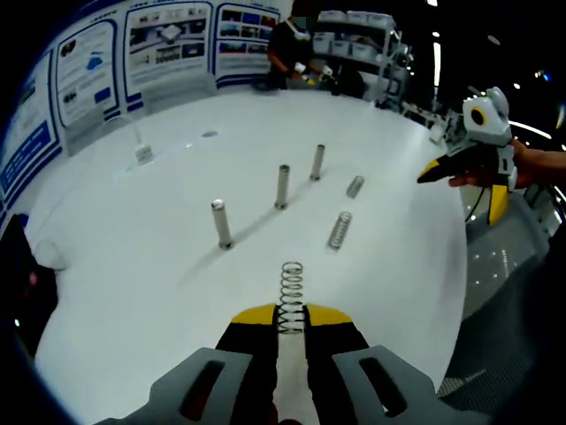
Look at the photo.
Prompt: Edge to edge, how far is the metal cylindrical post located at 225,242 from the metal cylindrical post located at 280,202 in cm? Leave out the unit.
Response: 7.4

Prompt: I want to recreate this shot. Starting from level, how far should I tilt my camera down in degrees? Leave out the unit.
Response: 44

